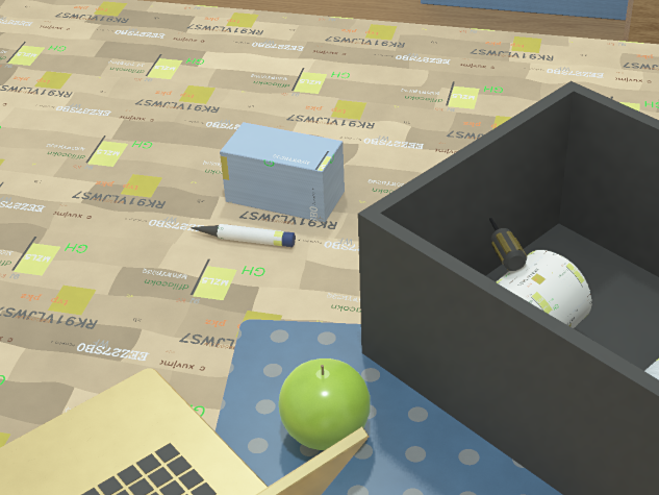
distance from camera to the box at (283, 171): 1.24 metres
further back: point (420, 207) or point (173, 134): Point (173, 134)
the screwdriver at (507, 248) camera distance: 1.04 metres
distance point (173, 134) to the screwdriver at (507, 248): 0.53 metres
depth at the marker at (249, 234): 1.23 metres
point (257, 108) depth: 1.45 metres
point (657, 347) behind point (549, 406) (depth): 0.17 metres
